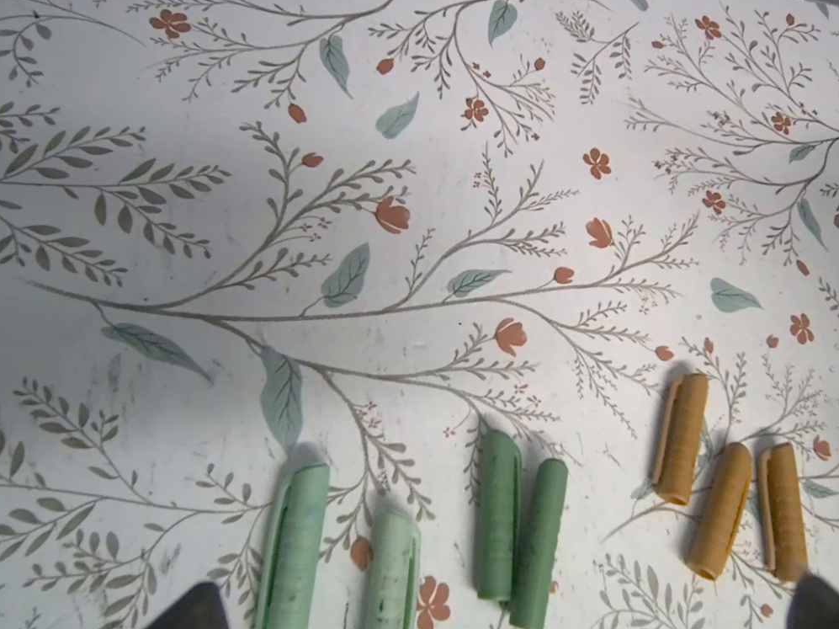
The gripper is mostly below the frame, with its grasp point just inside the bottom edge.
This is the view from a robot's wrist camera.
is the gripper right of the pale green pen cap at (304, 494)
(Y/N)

Y

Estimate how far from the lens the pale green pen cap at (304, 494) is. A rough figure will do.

8 in, roughly.

